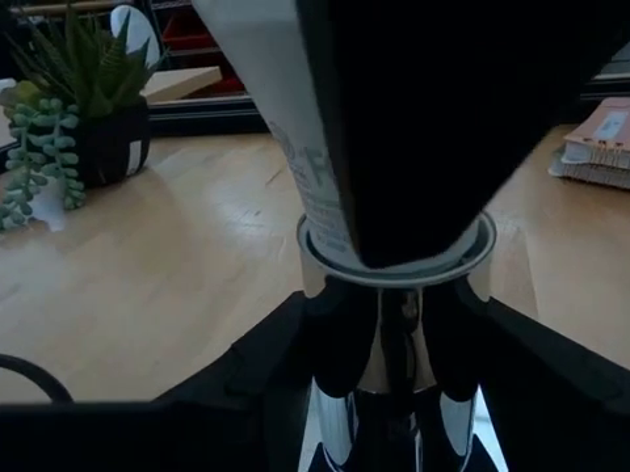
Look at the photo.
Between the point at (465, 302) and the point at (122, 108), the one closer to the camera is the point at (465, 302).
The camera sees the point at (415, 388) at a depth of 8.5cm.
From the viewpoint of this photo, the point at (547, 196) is 24.2cm away.
